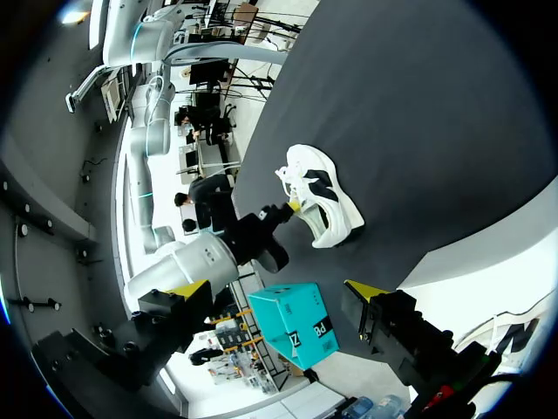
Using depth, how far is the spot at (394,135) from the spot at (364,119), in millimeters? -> About 77mm, straight-line.
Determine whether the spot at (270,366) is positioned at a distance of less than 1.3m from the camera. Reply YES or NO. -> NO
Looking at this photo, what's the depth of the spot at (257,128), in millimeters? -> About 742mm from the camera.
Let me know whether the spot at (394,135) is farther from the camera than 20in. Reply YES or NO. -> NO
